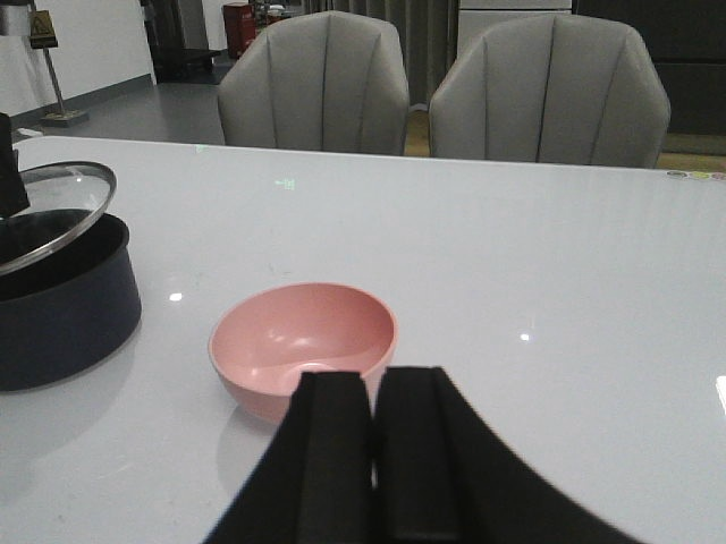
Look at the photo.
tool tip to the pink bowl seen at [288, 331] along axis = 30 cm
end effector lateral offset to the lid seen at [53, 226] = left 25 cm
L/R of the pink bowl seen at [288, 331] w.r.t. gripper = left
the lid seen at [53, 226] approach depth from the jaw tips = 34 cm
